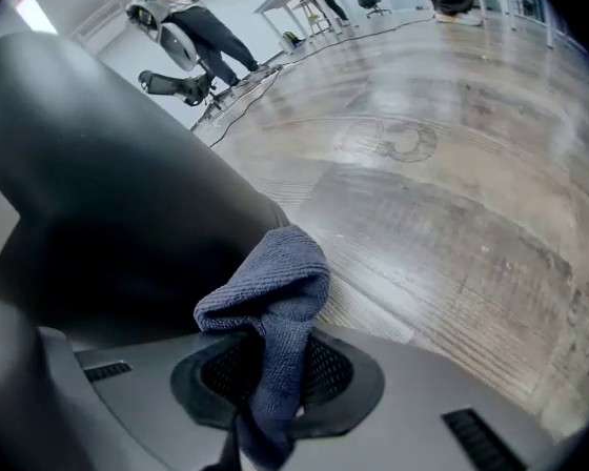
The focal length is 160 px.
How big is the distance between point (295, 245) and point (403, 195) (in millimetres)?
104

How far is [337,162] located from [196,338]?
0.198 metres

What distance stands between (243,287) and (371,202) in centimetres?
12.1

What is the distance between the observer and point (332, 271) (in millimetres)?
123

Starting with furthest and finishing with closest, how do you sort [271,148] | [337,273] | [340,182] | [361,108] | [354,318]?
[271,148] > [361,108] > [340,182] > [337,273] > [354,318]

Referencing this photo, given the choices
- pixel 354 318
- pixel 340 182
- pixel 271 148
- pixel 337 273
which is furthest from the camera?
pixel 271 148

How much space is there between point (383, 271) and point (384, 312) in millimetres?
28

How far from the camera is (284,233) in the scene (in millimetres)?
89

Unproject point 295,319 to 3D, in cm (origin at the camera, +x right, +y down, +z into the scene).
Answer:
(0.1, 4.6, 8.2)

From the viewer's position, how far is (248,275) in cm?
7.4

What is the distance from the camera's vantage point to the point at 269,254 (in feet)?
0.262

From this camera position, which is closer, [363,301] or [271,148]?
[363,301]

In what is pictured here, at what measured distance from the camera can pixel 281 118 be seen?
1.027 ft

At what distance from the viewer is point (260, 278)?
0.072 metres

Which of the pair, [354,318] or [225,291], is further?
[354,318]

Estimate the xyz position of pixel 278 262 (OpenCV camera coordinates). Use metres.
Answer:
(-0.008, 0.013, 0.076)

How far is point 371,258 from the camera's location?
0.369 ft

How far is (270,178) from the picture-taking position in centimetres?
22.3

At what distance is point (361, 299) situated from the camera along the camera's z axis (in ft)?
0.341

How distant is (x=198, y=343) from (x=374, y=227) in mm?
138

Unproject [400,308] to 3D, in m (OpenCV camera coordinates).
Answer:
(0.070, 0.047, 0.089)

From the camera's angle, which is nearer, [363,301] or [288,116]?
[363,301]

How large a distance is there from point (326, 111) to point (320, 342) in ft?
1.019
